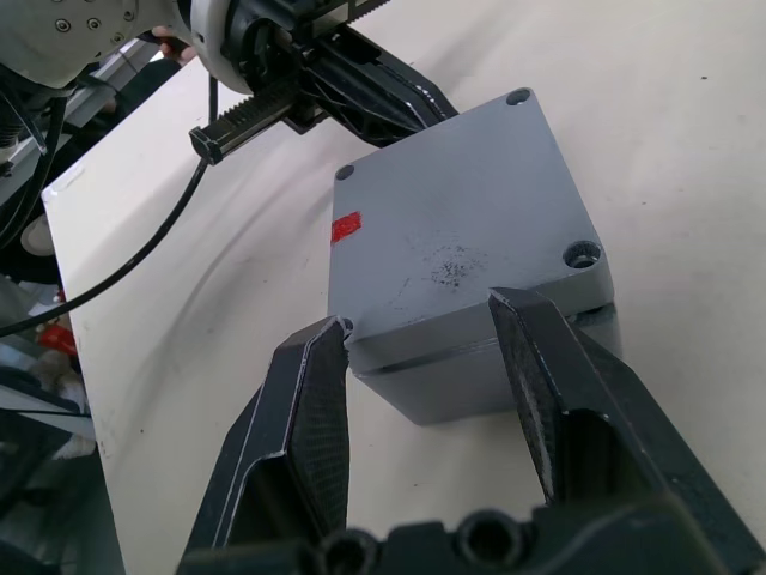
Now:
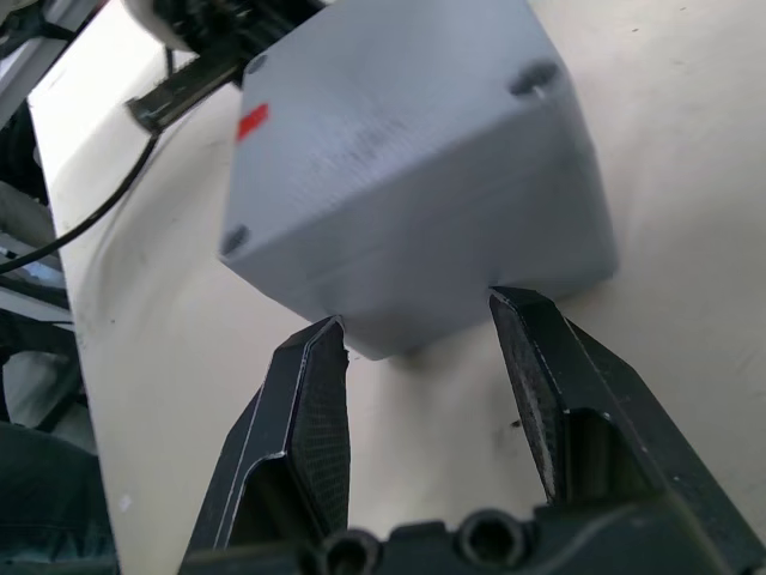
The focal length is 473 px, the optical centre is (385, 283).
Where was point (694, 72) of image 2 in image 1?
[698, 246]
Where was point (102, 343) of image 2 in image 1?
[130, 454]
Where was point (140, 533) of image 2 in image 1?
out of view
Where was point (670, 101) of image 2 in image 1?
[682, 269]
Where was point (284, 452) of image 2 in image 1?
on the gripper
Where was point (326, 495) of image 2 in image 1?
on the gripper
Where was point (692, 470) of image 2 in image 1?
on the gripper
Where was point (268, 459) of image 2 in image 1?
on the gripper
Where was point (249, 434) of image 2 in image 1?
on the gripper
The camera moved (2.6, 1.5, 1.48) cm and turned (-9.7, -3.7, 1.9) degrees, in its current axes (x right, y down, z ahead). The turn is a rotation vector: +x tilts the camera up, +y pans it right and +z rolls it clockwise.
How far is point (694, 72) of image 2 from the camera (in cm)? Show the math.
Match in image 1: (698, 246)
Lens distortion: small
Corrected for the turn = (698, 246) rotated by (9.7, 3.7, -1.9) degrees = (752, 148)
Parallax in y = 148 - 72 = 76 px
Pixels from centre = 148 - 283 = -135 px
Depth = (focal length * move down - pixels from centre * move ahead) / parallax = (473 * 1.5 - (-135) * 1.48) / 76 = (709.5 - (-199.8)) / 76 = 909.3 / 76 = 12.0 cm
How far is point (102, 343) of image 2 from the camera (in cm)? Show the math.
Match in image 1: (130, 454)
Lens distortion: small
Corrected for the turn = (130, 454) rotated by (9.7, 3.7, -1.9) degrees = (183, 371)
Parallax in x = 183 - 102 = 81 px
Pixels from centre = 183 - 385 = -202 px
Depth = (focal length * move right - pixels from centre * move ahead) / parallax = (473 * 2.6 - (-202) * 1.48) / 81 = (1229.8 - (-298.96)) / 81 = 1528.76 / 81 = 18.9 cm
